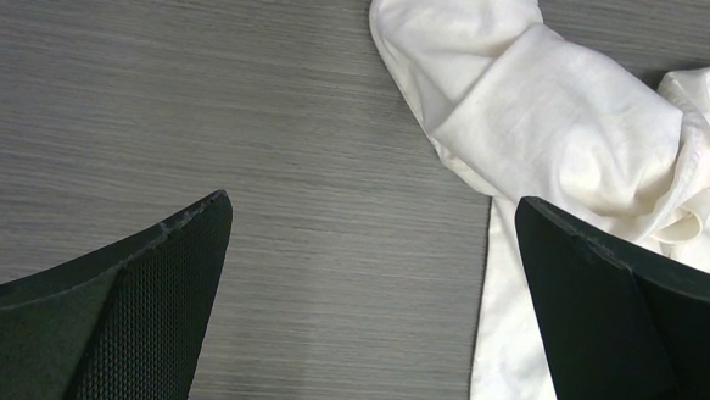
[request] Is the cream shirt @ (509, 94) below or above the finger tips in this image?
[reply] above
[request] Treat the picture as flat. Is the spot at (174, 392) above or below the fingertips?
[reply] below
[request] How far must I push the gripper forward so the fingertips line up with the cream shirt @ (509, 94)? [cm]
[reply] 9.9 centimeters
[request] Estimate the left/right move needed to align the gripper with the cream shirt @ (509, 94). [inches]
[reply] right by 2.7 inches
